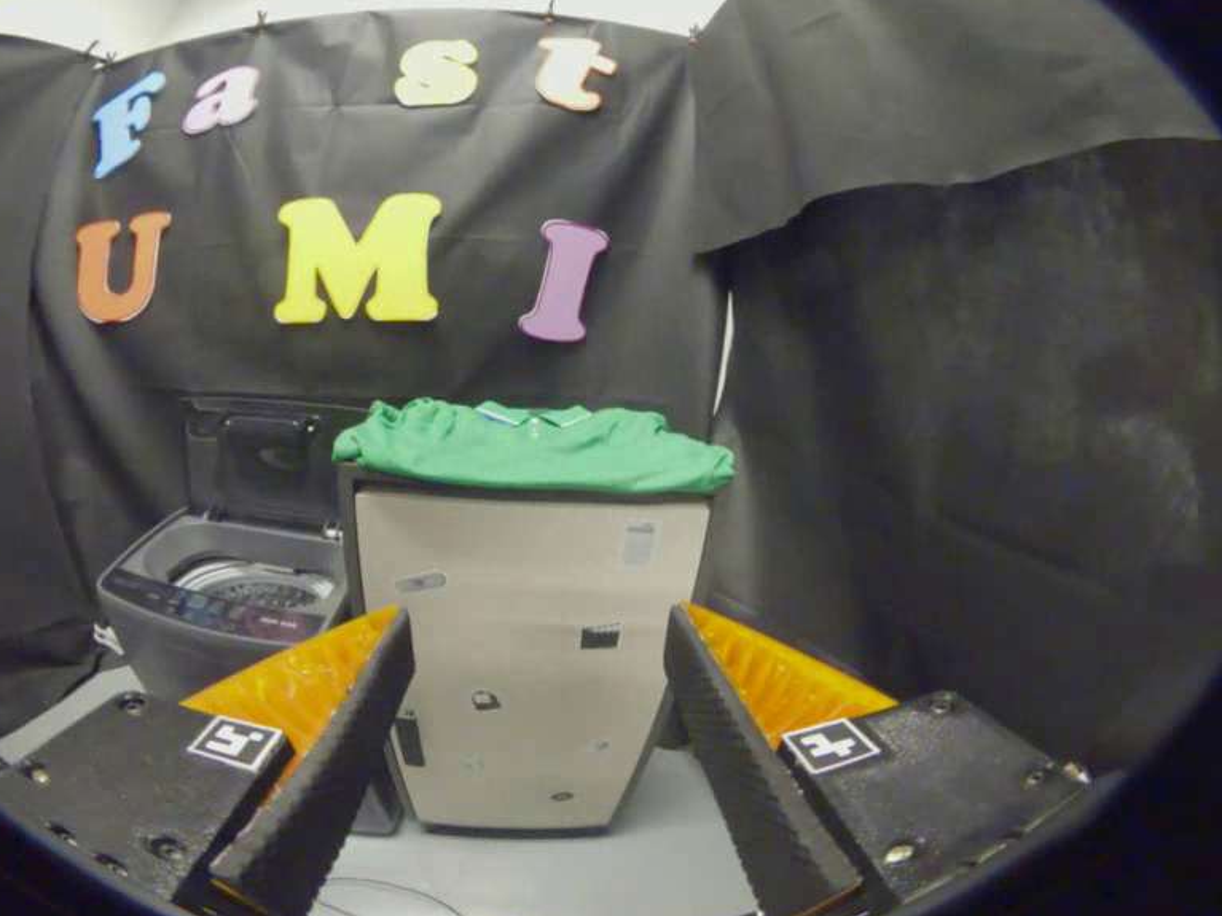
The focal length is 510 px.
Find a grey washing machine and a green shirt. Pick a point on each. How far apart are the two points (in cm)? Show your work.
Grey washing machine: pixel (227, 588), depth ≈ 67.0 cm
Green shirt: pixel (567, 450), depth ≈ 56.5 cm
Gap in the image plane ≈ 61.7 cm
Depth gap = 67.0 − 56.5 = 10.5 cm
Distance = √(gap in the image plane² + depth gap²) = √(61.7² + 10.5²) = 62.6 cm
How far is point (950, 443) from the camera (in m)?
0.49
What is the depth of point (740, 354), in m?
1.02
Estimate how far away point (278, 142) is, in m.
0.90
